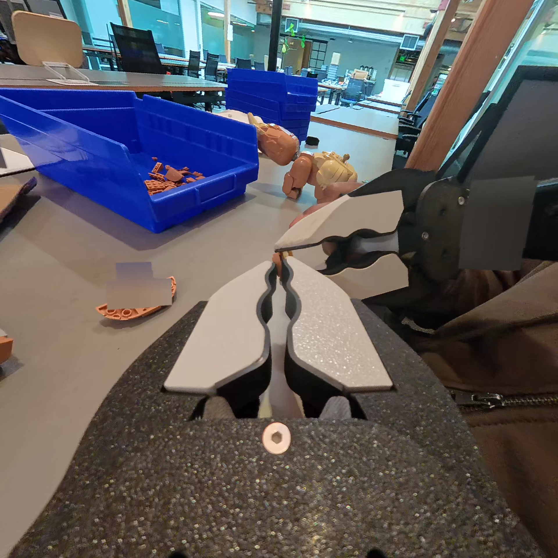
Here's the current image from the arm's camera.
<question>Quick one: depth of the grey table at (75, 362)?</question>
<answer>around 16.7 cm</answer>
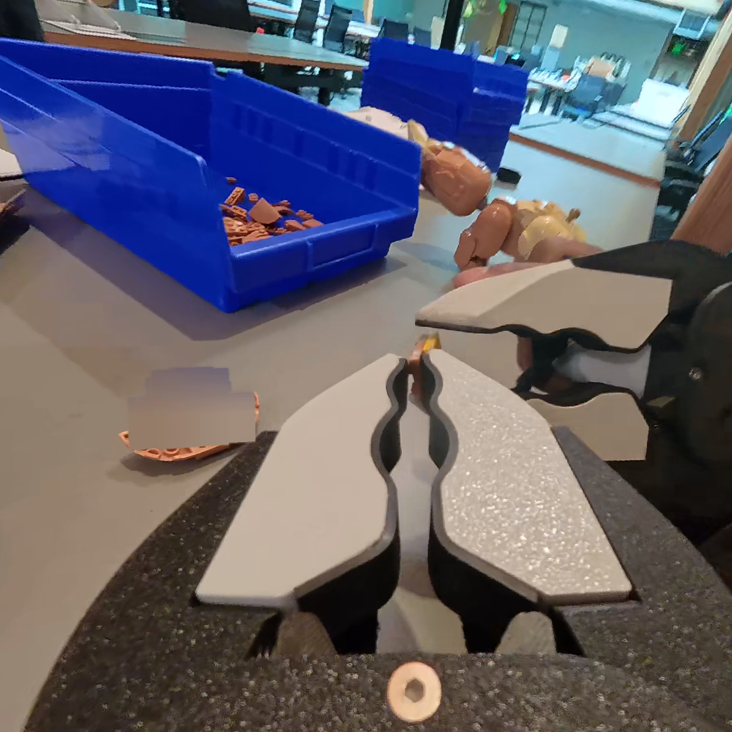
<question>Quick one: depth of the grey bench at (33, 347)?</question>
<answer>around 27.1 cm</answer>
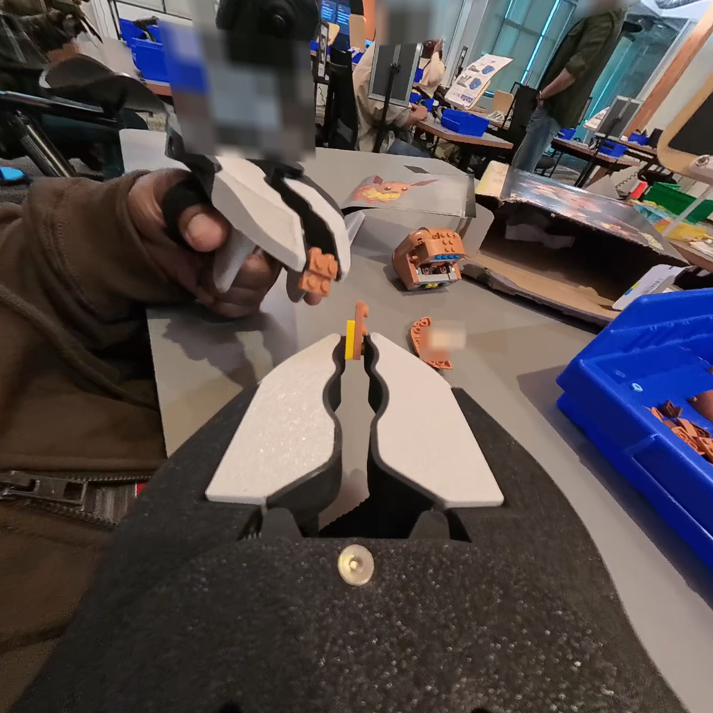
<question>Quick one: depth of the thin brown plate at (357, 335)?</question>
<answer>around 12.6 cm</answer>
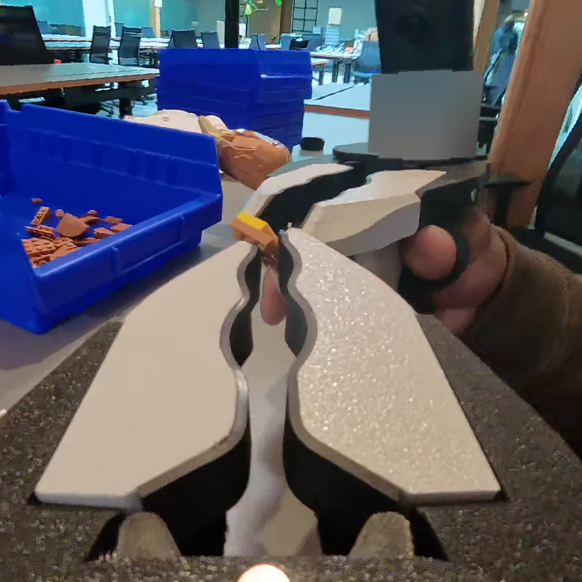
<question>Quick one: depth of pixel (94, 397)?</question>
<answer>around 7.7 cm</answer>
